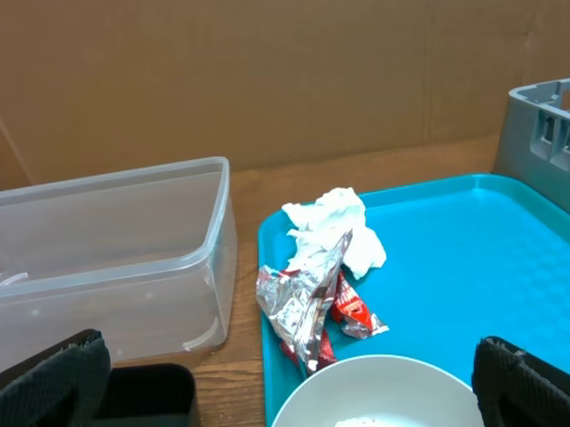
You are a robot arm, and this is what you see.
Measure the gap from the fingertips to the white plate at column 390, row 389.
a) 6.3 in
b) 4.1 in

a

